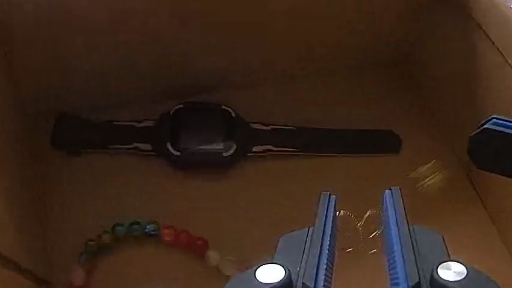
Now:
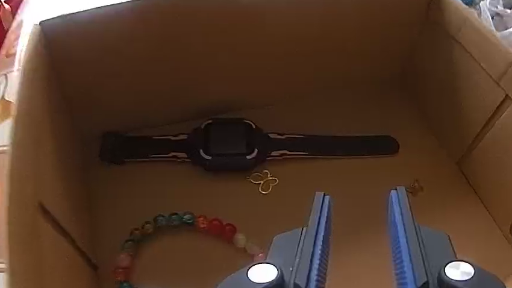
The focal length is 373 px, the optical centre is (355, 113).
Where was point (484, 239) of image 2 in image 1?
[486, 252]
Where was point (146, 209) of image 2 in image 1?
[103, 214]
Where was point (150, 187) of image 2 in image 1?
[109, 186]
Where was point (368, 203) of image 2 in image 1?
[363, 212]
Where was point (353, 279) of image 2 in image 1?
out of view
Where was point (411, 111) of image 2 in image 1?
[417, 102]
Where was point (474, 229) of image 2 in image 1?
[478, 245]
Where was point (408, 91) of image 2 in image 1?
[414, 77]
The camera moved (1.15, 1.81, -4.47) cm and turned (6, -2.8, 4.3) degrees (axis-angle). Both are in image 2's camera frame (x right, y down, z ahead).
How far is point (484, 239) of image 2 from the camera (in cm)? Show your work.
Match in image 1: (486, 252)
Lens distortion: too large to triangulate
Depth by eye ≈ 25.1 cm
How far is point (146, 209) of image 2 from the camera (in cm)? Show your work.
Match in image 1: (103, 214)
Lens distortion: too large to triangulate
Depth by eye ≈ 19.8 cm
